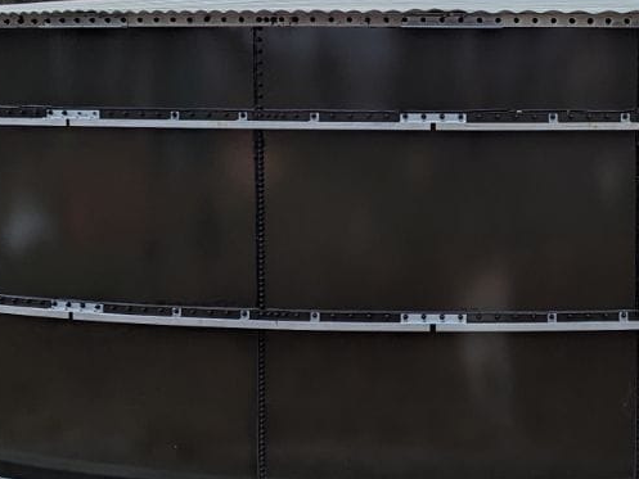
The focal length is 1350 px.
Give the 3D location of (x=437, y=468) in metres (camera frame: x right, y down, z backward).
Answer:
(0.75, 1.43, -8.52)

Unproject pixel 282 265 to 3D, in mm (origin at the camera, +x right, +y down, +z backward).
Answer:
(-221, 159, -8617)

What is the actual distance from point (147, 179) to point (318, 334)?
1.50m

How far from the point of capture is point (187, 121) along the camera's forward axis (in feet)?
28.5

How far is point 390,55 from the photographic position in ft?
27.1

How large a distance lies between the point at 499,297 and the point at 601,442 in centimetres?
114

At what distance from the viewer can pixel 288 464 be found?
345 inches

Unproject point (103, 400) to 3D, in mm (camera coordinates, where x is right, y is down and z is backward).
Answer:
(-1385, 1046, -9187)

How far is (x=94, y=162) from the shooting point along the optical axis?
9056 mm

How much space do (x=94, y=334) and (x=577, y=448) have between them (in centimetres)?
324

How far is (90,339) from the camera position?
9195mm

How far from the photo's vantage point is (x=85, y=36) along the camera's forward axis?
354 inches

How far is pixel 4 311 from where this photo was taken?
945 centimetres

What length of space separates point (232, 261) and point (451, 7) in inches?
87.3

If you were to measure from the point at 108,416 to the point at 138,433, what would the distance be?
241 mm

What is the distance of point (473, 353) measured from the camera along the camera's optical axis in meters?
8.39

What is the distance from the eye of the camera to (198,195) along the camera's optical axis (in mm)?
8750

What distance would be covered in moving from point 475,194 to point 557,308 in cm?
88
